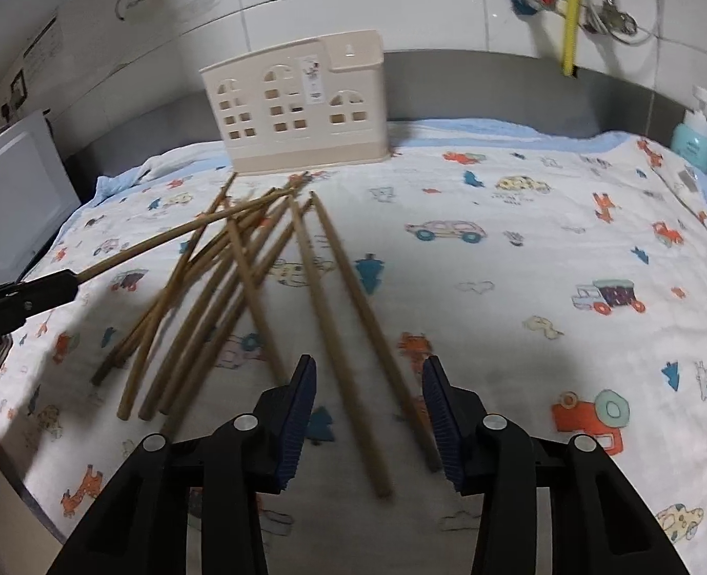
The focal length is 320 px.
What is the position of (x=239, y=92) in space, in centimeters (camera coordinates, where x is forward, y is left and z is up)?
(26.8, 12.1, 20.2)

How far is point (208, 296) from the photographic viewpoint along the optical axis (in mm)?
200

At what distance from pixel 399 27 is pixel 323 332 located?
0.398 metres

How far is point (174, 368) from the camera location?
0.162m

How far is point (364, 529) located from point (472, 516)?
42 millimetres

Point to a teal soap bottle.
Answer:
[694,139]

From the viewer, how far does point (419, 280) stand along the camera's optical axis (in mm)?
184

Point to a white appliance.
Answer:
(4, 203)

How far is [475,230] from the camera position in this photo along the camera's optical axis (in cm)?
21.1

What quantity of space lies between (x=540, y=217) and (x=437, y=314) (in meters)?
0.131

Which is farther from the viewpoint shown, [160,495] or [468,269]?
[468,269]

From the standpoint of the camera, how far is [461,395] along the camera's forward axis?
0.093m

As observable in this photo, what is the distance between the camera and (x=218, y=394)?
0.484 feet

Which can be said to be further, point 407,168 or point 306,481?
point 407,168

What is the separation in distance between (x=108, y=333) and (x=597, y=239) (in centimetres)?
38.4

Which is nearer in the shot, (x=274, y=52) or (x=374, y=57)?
(x=274, y=52)

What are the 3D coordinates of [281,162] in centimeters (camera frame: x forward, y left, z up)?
(32.4, 8.0, 13.7)

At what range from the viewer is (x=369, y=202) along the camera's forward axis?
253 millimetres

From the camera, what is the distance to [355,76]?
24.9 centimetres
